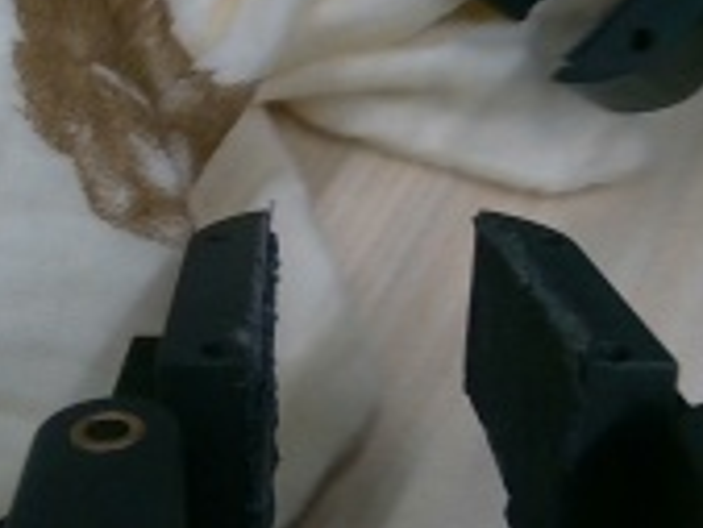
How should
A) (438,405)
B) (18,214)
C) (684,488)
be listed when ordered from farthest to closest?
(438,405) > (18,214) > (684,488)

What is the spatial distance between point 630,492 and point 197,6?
0.09m

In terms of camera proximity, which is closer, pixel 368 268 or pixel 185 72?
pixel 185 72

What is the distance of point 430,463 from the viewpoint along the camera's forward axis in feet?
0.42

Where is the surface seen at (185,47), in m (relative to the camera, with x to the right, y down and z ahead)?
(-0.023, -0.029, 0.120)

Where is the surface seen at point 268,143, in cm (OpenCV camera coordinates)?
(-1.4, -2.0, 14.6)

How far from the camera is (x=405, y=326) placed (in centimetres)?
13.7

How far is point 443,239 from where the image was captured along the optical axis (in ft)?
0.47

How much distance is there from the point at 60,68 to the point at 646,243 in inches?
3.70

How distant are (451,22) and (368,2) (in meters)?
0.02

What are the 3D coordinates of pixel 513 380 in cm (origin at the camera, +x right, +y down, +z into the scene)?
(1.5, 1.1, 8.8)

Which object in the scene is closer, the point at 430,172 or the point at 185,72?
the point at 185,72

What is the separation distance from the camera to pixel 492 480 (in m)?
0.13

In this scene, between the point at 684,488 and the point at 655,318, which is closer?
the point at 684,488

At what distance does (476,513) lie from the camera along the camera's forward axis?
127mm

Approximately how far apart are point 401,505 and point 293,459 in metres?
0.02

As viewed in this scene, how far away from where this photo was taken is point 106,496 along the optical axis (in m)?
0.06

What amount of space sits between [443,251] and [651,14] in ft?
0.15

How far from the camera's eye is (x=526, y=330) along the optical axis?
0.09 m

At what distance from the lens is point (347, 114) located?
148 millimetres

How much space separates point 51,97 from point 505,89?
7.7 centimetres

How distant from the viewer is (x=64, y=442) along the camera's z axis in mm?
66

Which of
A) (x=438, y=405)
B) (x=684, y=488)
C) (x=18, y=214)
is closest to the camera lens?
(x=684, y=488)
